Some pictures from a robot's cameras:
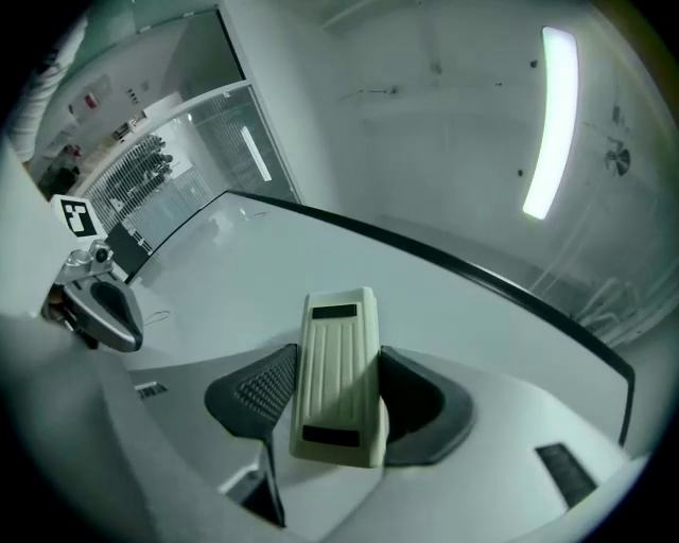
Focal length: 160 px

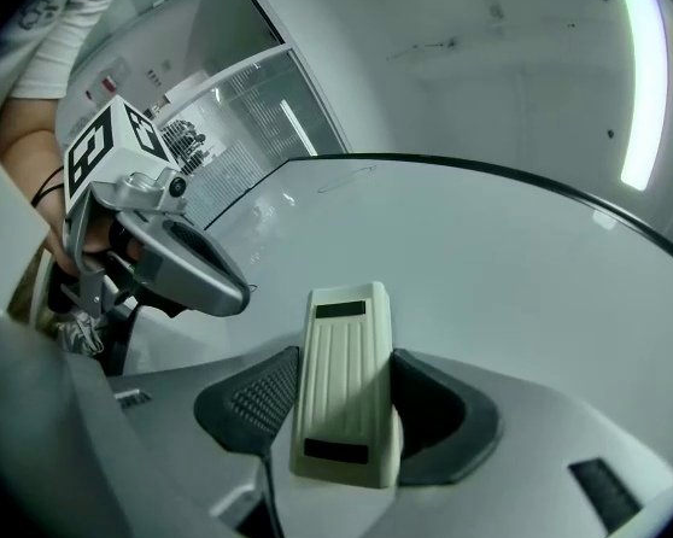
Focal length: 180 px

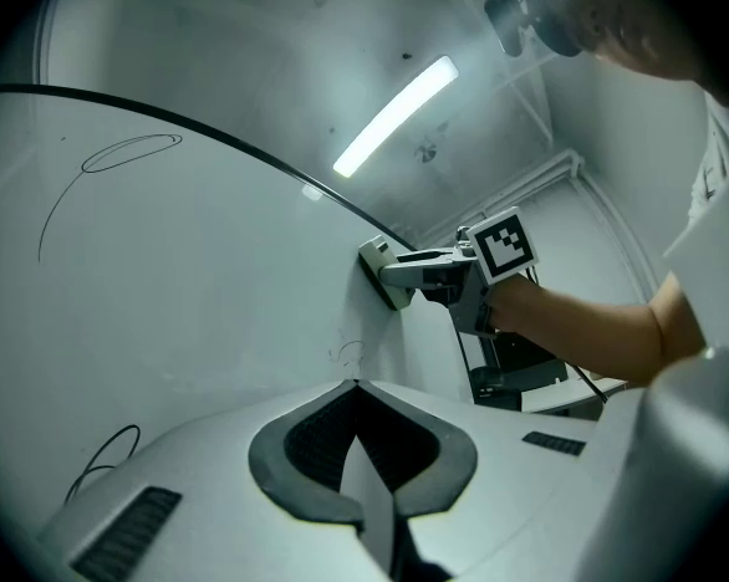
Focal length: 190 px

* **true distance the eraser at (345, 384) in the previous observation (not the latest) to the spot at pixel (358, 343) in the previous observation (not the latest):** 22 mm
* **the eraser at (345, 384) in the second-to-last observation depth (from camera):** 82 mm
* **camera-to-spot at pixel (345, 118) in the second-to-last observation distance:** 1266 mm
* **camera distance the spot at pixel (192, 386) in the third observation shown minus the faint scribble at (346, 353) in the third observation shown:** -109 mm
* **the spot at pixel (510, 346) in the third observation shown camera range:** 2085 mm
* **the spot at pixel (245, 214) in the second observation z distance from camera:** 457 mm
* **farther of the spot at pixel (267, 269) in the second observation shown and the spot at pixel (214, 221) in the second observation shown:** the spot at pixel (214, 221) in the second observation shown
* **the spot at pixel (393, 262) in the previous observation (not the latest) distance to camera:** 157 mm
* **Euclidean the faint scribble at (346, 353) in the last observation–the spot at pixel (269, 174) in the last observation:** 242 mm
